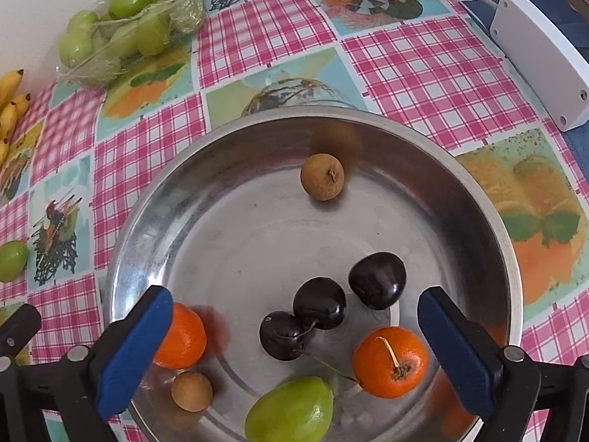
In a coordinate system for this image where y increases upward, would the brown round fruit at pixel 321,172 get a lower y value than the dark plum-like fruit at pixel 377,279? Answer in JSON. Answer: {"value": "no"}
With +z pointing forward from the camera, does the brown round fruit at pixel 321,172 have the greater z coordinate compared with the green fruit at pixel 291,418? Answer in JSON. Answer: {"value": "yes"}
